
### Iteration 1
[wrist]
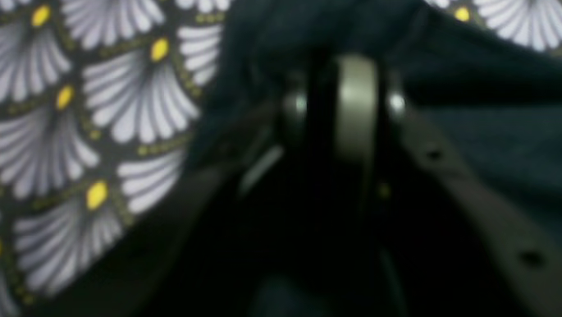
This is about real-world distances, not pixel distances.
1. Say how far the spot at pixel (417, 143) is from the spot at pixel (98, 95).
0.119 m.
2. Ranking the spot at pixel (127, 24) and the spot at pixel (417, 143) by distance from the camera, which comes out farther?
The spot at pixel (127, 24).

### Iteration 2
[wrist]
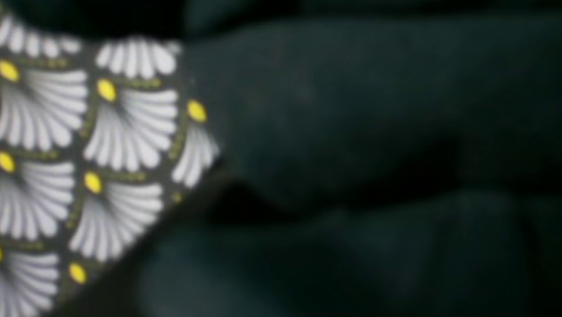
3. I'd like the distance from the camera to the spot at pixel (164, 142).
0.129 m.
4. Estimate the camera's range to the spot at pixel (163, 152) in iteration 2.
0.130 m.
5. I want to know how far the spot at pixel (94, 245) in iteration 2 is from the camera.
0.139 m.
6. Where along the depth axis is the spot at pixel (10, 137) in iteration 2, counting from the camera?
0.139 m.
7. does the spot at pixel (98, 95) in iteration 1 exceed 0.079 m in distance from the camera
Yes.
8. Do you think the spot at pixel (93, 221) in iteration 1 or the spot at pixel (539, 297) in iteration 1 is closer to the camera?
The spot at pixel (539, 297) in iteration 1.
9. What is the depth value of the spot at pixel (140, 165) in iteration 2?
0.132 m.
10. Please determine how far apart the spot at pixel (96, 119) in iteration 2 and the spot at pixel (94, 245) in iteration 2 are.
0.037 m.
